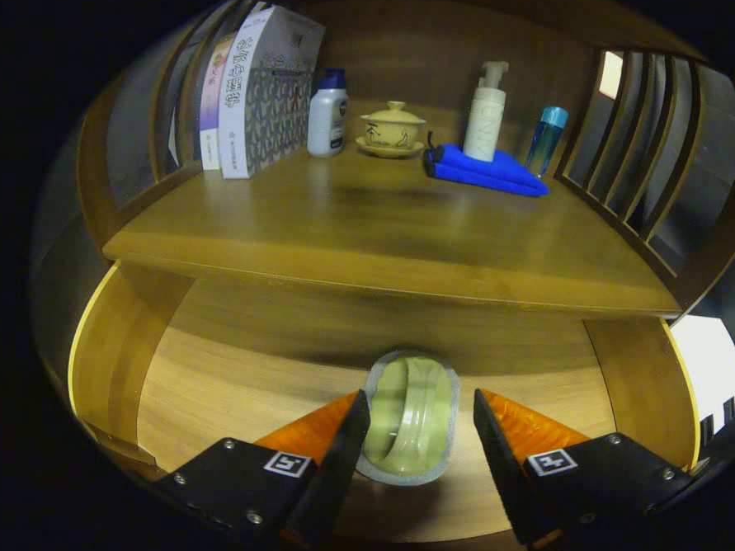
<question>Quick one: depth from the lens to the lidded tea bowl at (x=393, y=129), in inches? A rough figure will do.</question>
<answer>10in</answer>
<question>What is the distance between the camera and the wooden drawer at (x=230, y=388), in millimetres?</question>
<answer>195mm</answer>
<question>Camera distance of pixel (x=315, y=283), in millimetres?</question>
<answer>136mm</answer>
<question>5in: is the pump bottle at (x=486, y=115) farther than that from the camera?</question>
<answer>yes</answer>
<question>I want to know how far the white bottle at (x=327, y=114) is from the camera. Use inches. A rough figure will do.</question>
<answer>10in</answer>
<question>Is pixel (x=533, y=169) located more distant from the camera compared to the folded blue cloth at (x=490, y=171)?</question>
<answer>yes</answer>
